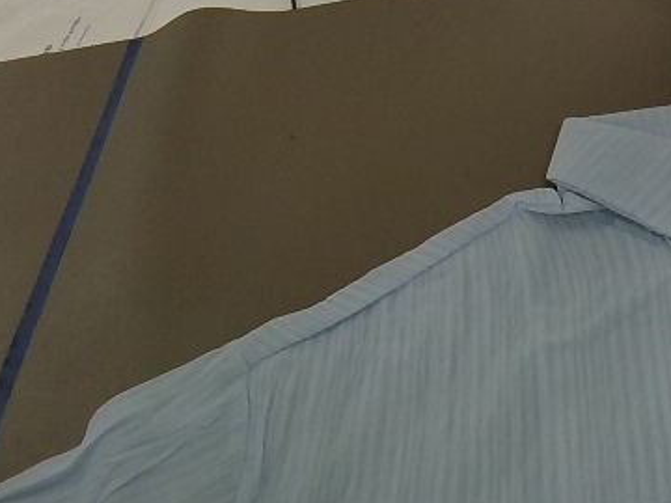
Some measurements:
The point at x=107, y=217 is more remote from the camera than the point at x=116, y=446 by 4.0 inches.
The point at x=198, y=461 appears at a camera distance of 13.6 inches.
The point at x=120, y=122 and the point at x=107, y=217 are 3.1 inches apart.
